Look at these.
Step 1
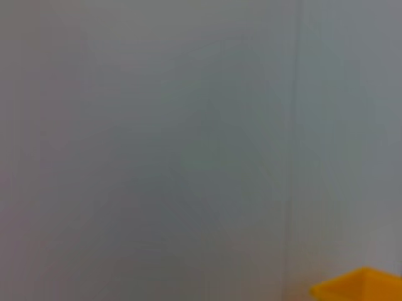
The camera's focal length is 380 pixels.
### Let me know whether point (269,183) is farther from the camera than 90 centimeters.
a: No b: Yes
a

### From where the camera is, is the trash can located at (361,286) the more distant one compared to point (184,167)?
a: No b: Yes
b

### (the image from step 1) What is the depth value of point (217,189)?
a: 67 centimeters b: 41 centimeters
b

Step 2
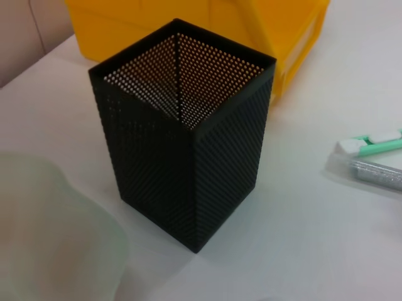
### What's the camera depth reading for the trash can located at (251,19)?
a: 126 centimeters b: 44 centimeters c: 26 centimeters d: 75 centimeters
c

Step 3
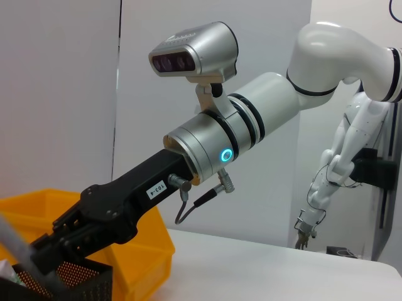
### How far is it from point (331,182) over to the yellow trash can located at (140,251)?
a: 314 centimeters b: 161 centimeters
b

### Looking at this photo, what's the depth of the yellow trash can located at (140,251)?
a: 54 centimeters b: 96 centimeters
a

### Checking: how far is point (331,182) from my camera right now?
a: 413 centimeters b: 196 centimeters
b

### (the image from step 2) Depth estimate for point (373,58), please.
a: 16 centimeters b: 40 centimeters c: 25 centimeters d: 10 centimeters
b

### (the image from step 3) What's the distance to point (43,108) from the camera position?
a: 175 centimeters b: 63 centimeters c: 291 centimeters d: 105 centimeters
b

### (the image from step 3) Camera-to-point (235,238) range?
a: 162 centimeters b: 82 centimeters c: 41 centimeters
b

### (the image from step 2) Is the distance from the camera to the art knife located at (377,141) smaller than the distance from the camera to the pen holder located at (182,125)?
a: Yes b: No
b

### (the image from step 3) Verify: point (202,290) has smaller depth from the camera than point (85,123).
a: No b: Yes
b

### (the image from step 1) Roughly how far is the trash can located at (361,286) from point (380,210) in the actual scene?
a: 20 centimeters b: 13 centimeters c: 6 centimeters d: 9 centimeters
a

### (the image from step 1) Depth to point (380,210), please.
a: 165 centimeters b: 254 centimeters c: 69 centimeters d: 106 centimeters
c

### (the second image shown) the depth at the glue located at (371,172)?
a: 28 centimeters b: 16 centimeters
a

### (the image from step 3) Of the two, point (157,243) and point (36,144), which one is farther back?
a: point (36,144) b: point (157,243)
a

